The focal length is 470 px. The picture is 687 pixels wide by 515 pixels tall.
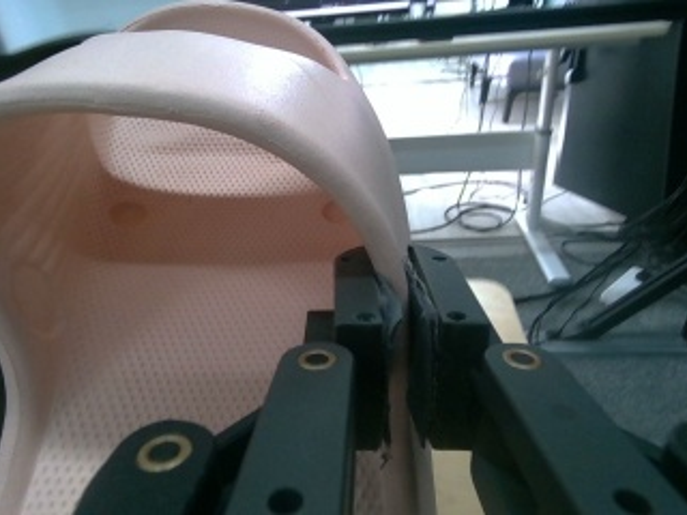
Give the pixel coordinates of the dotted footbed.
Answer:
[185, 355]

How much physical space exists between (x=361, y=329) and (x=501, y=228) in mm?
1866

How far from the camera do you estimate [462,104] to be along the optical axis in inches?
82.25

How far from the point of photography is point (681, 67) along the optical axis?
111.9 centimetres

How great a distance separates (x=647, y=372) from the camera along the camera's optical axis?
112.5 cm

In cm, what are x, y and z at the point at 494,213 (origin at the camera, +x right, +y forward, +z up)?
(63.3, 194.2, 18.4)

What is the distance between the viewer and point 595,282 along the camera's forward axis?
4.775 feet

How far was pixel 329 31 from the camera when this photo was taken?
93.1cm

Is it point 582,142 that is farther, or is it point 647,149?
point 582,142

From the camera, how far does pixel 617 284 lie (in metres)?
1.406

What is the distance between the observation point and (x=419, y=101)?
2.147 m

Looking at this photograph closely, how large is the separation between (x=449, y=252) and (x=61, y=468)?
1655mm

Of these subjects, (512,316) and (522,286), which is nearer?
(512,316)

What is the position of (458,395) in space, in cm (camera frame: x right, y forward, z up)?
(1.9, 7.8, -2.3)

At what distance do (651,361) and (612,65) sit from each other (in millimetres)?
891

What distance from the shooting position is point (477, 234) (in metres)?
1.805

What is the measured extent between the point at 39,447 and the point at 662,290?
1.323 m

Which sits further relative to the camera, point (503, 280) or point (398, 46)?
point (503, 280)
